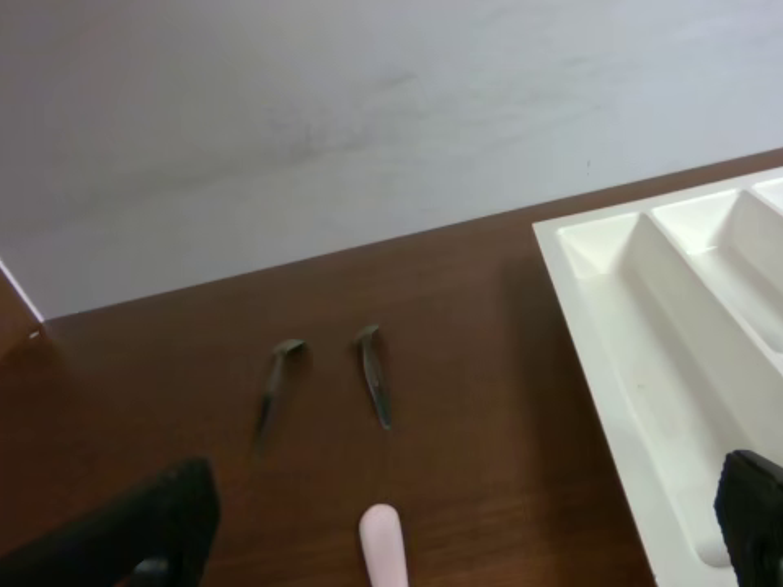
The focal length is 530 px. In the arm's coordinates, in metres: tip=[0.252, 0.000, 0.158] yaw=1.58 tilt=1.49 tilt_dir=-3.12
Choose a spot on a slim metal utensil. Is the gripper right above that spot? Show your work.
Slim metal utensil: pixel (369, 361)
Going straight down, the gripper lands: below the picture
Gap right in the picture ≈ -0.119 m
Gap up in the picture ≈ 0.275 m
Picture right, in the arm's axes = (cos(yaw), sin(yaw)) = (cos(1.58), sin(1.58)) = (-0.009, 1.000)
Picture up, in the arm's axes = (-sin(yaw), cos(yaw)) = (-1.000, -0.009)
Move = gap right × picture right + gap up × picture up = -0.119 × (-0.009, 1.000) + 0.275 × (-1.000, -0.009) = (-0.274, -0.121) m
Target = tip + move = (0.252, 0.000) + (-0.274, -0.121) = (-0.022, -0.121) m
Length of the move = √((-0.274)² + (-0.121)²) = 0.300 m
Lined up (within 0.02 m)? 0.300 ≥ 0.02, so no
